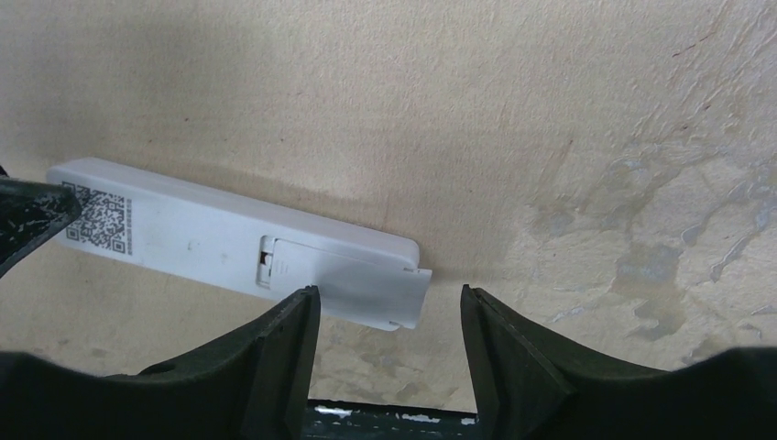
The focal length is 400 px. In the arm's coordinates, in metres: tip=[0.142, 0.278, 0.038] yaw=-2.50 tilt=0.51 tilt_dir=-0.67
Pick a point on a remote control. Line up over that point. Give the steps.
Remote control: pixel (211, 238)
Spot straight below the gripper: (393, 286)
Error right in the picture ≈ -0.072 m
Error up in the picture ≈ 0.017 m
Picture right, in the arm's axes = (cos(yaw), sin(yaw)) = (cos(-2.50), sin(-2.50)) = (-0.801, -0.598)
Picture up, in the arm's axes = (-sin(yaw), cos(yaw)) = (0.598, -0.801)
Move = error right × picture right + error up × picture up = -0.072 × (-0.801, -0.598) + 0.017 × (0.598, -0.801) = (0.068, 0.029) m
Goal = tip + move = (0.142, 0.278) + (0.068, 0.029) = (0.210, 0.307) m
Length of the move = √(0.068² + 0.029²) = 0.074 m
Lined up already (within 0.02 m)? 0.074 ≥ 0.02, so no
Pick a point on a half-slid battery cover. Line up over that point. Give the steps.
Half-slid battery cover: pixel (371, 289)
Spot straight below the gripper: (393, 286)
Error right in the picture ≈ -0.008 m
Error up in the picture ≈ -0.001 m
Picture right, in the arm's axes = (cos(yaw), sin(yaw)) = (cos(-2.50), sin(-2.50)) = (-0.801, -0.598)
Picture up, in the arm's axes = (-sin(yaw), cos(yaw)) = (0.598, -0.801)
Move = error right × picture right + error up × picture up = -0.008 × (-0.801, -0.598) + (-0.001) × (0.598, -0.801) = (0.006, 0.006) m
Goal = tip + move = (0.142, 0.278) + (0.006, 0.006) = (0.148, 0.284) m
Length of the move = √(0.006² + 0.006²) = 0.008 m
Lined up already (within 0.02 m)? 0.008 < 0.02, so yes
